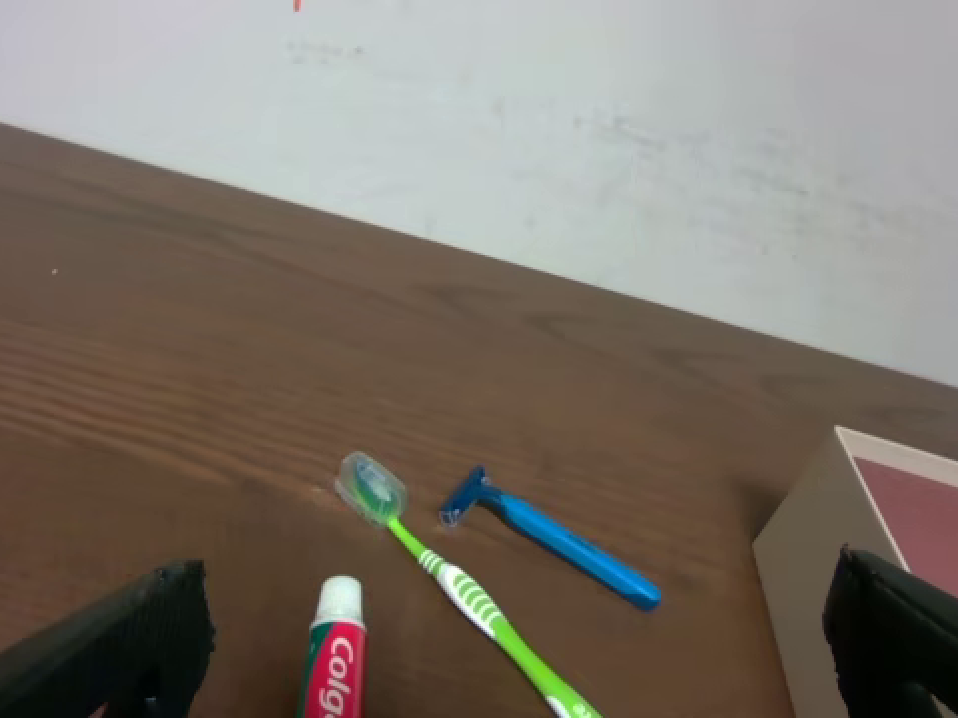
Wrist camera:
What offset, measured in the gripper's frame, separates the fingertips from the toothpaste? In m, please.

Left 0.062 m, down 0.124 m, forward 0.099 m

Along the gripper's forward direction, how far do the fingertips have left to the blue razor handle? In m, please.

About 0.187 m

sideways move needed to align with the toothbrush @ (x=370, y=487)? In m, please.

Left 0.066 m

Looking at this photo, what's the depth of the toothbrush @ (x=370, y=487)? In m, please.

About 0.315 m

Is the target, the blue razor handle, left or right of where the fingers are?

Right

